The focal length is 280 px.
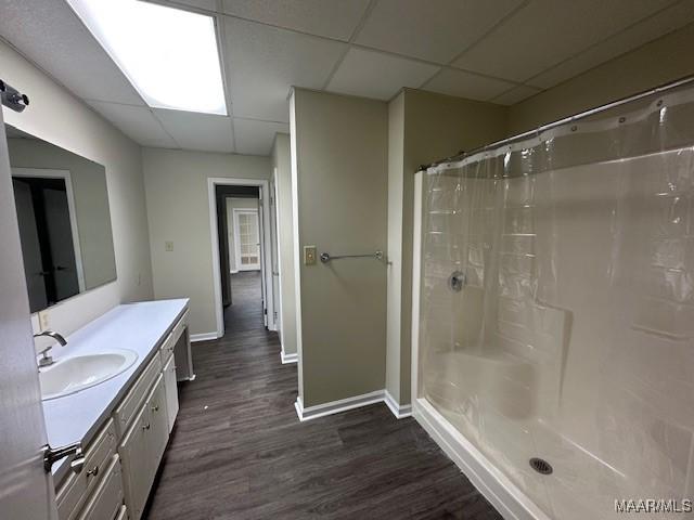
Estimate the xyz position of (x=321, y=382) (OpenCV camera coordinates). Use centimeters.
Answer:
(-19, 92, 206)

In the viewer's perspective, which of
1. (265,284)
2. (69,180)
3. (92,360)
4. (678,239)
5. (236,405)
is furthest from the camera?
(265,284)

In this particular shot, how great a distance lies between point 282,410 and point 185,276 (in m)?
2.04

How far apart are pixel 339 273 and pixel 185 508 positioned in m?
1.52

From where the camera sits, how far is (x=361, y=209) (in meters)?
2.02

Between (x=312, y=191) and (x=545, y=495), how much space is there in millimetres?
2054

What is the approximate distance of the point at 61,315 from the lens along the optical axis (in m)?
1.62

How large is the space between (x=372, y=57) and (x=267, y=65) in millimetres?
579

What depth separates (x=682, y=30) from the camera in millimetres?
1256

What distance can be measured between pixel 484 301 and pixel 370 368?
102cm

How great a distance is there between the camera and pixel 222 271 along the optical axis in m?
4.64

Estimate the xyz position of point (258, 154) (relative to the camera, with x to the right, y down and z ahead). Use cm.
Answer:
(-107, -127, 333)

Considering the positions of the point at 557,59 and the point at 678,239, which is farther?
the point at 557,59

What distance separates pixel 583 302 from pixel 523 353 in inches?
17.9

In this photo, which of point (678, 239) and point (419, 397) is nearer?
point (678, 239)

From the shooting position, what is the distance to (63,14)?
116 cm

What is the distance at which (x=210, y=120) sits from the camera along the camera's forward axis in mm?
2295

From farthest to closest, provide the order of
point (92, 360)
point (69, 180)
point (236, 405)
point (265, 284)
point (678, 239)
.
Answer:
point (265, 284)
point (236, 405)
point (69, 180)
point (92, 360)
point (678, 239)

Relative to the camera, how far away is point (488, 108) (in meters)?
2.07

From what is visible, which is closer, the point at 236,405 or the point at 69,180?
the point at 69,180

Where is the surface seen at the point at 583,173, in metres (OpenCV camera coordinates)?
(1.32, -0.48, 1.54)

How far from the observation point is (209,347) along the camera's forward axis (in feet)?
10.7

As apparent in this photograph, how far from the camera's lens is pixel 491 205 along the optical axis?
1588mm
